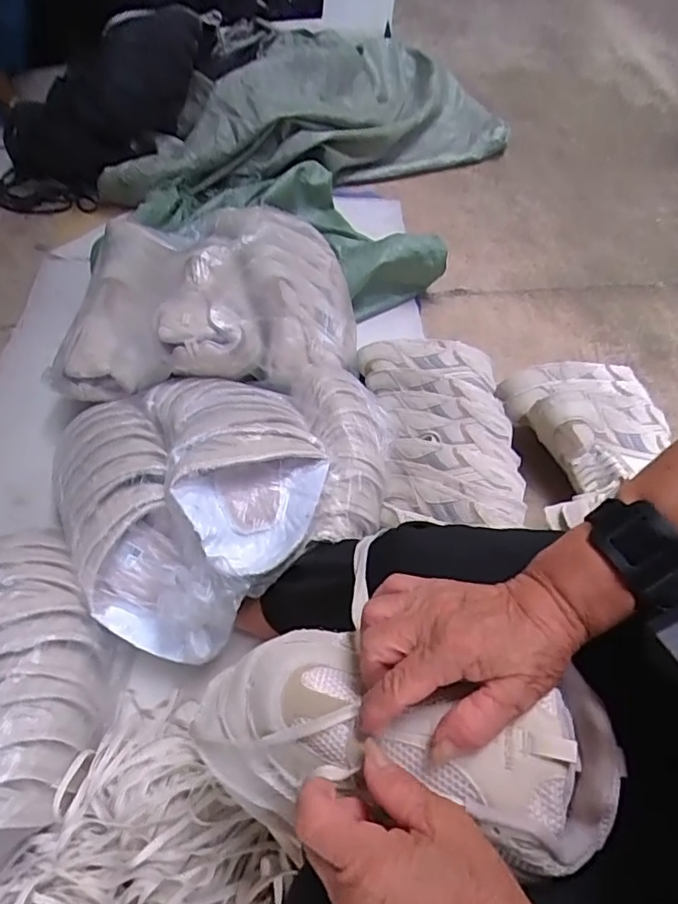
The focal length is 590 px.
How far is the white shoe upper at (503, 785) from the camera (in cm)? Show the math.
Edges: (191, 735), (625, 774)
Real size: about 26.5 cm
Size in the image = sqrt((625 - 191)^2 + (774 - 735)^2) = 436 px
Distance = focal length * real size / size in the image = 590 * 26.5 / 436 = 35.9 cm
